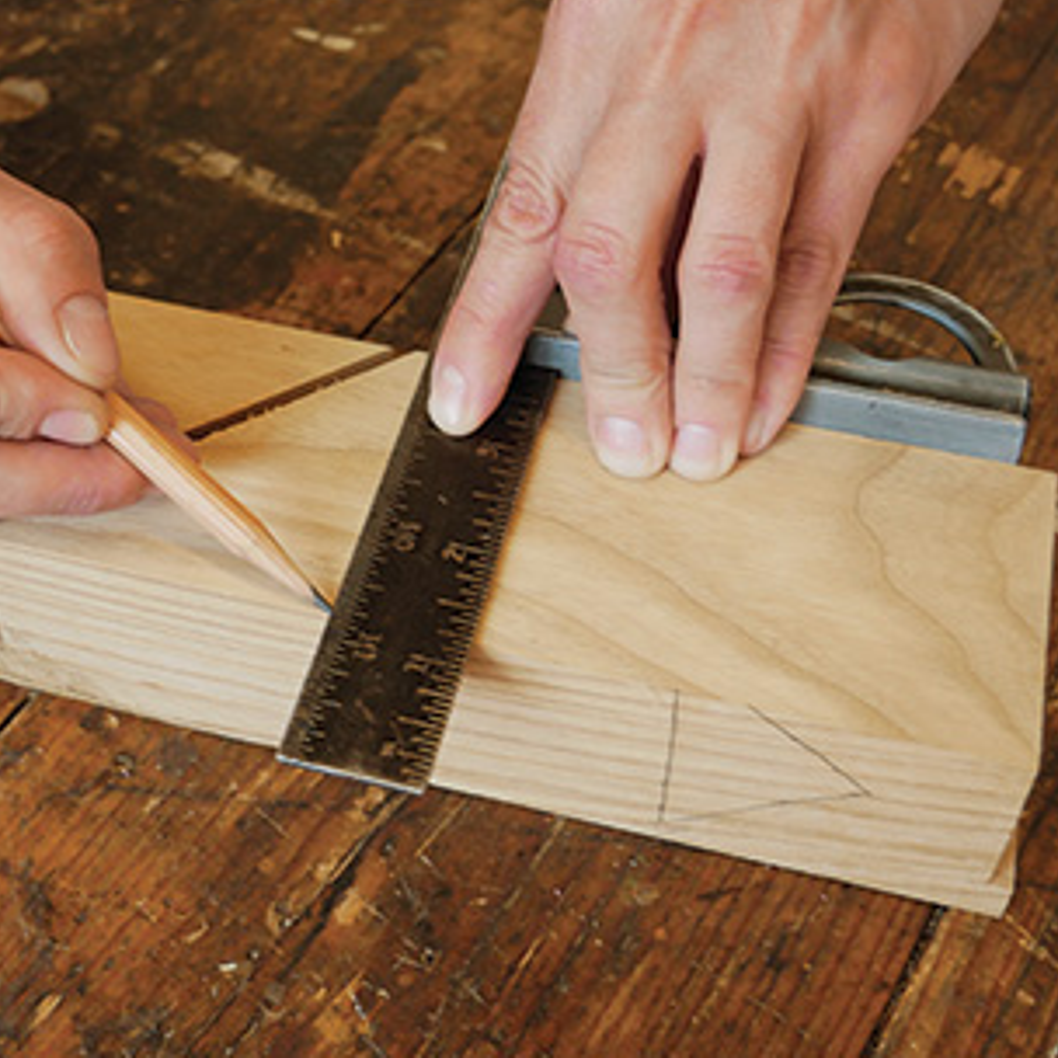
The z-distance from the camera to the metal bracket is eighteen inches.
